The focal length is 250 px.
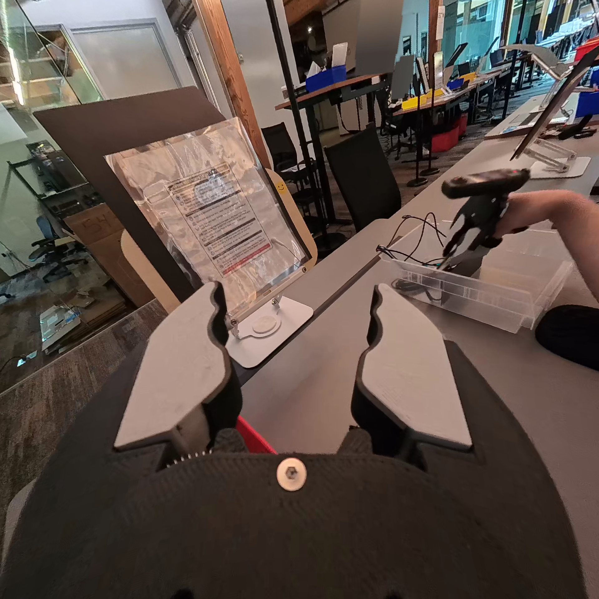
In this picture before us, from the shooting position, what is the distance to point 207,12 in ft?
7.26

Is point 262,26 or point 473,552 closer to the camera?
point 473,552

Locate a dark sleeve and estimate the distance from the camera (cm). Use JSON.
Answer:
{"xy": [571, 337], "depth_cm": 40.2}

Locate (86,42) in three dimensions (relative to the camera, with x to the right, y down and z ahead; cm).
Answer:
(-225.8, -272.4, 266.5)

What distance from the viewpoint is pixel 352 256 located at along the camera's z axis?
0.82m

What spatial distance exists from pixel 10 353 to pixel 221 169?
3.58 metres

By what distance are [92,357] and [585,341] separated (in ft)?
9.09

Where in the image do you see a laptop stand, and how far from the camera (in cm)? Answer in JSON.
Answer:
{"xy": [551, 161], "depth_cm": 95.3}

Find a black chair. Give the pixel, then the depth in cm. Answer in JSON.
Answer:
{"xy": [362, 175], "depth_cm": 115.2}

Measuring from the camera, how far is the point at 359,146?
114.0cm

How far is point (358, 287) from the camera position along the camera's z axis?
68.3cm

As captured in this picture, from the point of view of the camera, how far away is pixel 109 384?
0.07m

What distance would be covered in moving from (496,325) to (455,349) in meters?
0.50

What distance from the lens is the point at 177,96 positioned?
1.634 ft

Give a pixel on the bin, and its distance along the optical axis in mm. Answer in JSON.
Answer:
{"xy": [486, 292], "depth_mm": 442}

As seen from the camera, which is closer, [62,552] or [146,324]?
[62,552]

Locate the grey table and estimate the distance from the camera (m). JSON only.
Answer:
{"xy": [308, 389], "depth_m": 0.472}

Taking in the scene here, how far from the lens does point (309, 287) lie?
0.74 metres

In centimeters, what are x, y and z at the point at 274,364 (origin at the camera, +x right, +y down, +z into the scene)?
(-5.4, 14.0, 54.2)

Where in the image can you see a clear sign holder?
(211, 220)

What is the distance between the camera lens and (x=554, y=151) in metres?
1.04

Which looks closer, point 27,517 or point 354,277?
point 27,517

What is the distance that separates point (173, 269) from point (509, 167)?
57.68 inches
